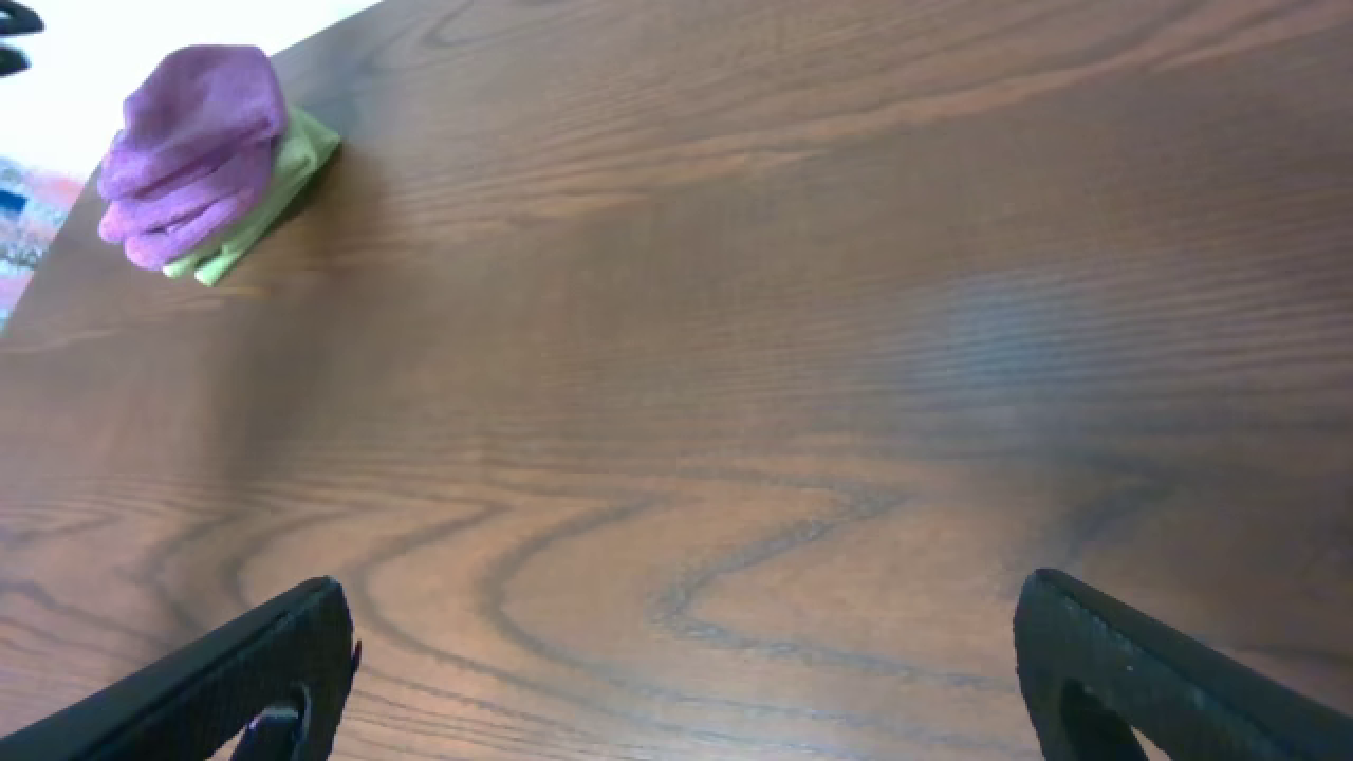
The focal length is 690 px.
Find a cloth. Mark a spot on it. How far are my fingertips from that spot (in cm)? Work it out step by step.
Where the fingertips would meet: at (668, 629), depth ≈ 9.5 cm
Cloth: at (184, 176), depth ≈ 52.9 cm
Ahead = object depth - fingertip depth = 52.9 - 9.5 = 43.4 cm
Right of the fingertips ≈ -37.8 cm
Down from the fingertips ≈ -19.2 cm
Total distance = √(ahead² + right² + down²) = √(43.4² + (-37.8)² + (-19.2)²) = 60.7 cm
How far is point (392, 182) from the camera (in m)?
0.523
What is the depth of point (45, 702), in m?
0.451
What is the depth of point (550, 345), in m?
0.375
